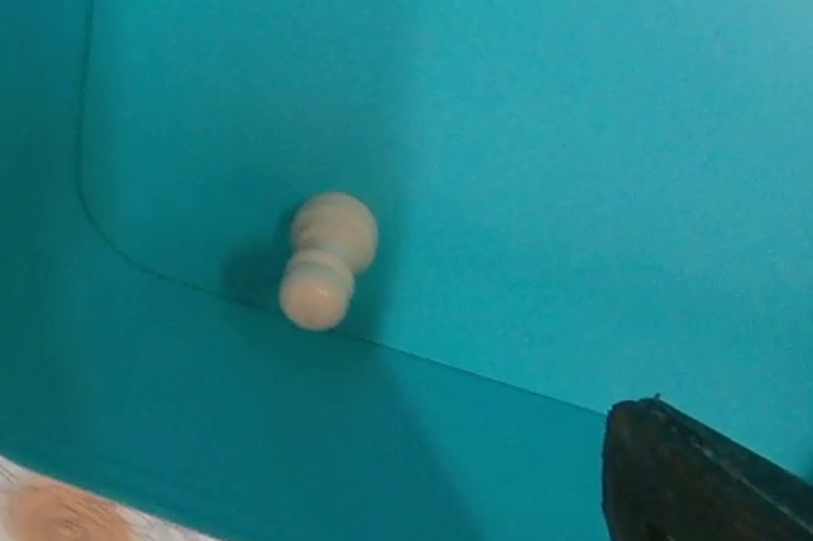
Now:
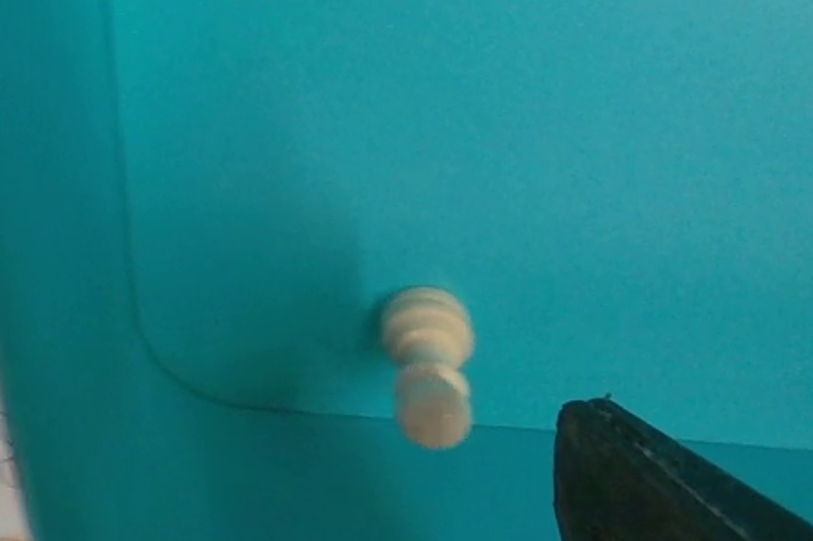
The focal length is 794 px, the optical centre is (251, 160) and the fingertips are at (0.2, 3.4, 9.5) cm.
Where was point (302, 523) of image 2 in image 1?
[179, 378]
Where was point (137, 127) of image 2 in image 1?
out of view
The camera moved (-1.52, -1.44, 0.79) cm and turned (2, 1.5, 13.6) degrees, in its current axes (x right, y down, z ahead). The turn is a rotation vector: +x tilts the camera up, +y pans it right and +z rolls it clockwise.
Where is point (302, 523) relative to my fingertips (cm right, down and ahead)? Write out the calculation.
In image 1: (179, 378)
Lens distortion: small
Without the rotation = (179, 378) rotated by (-2, -1.5, -13.6) degrees = (215, 422)
Parallax in y = 422 - 523 = -101 px
Pixels from centre = 422 - 160 = 262 px
Depth = (focal length × move down - pixels from centre × move ahead) / parallax = (794 × (-1.44) - 262 × 0.79) / (-101) = (-1143.36 - 206.98) / (-101) = -1350.34 / (-101) = 13.4 cm
Right of the camera = (x - centre x) × depth / focal length = (302 - 251) × 13.4 / 794 = 0.9 cm
Down from the camera = (y - centre y) × depth / focal length = (523 - 160) × 13.4 / 794 = 6.1 cm
Offset = (right, down, depth) - fingertips = (0.9, 6.1, 13.4) - (0.2, 3.4, 9.5) = (0.7, 2.7, 3.9) cm
Would closing now pinch that exact spot? no
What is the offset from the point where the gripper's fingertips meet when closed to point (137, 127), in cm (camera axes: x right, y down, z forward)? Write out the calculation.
In image 1: out of view, so can't triangulate
Depth by eye ≈ 13.6 cm
Right of the camera = (x - centre x) × depth / focal length = (137 - 251) × 13.6 / 794 = -2.0 cm
Down from the camera = (y - centre y) × depth / focal length = (127 - 160) × 13.6 / 794 = -0.6 cm
Offset = (right, down, depth) - fingertips = (-2.0, -0.6, 13.6) - (0.2, 3.4, 9.5) = (-2.2, -4.0, 4.1) cm
Would closing now pinch that exact spot? no
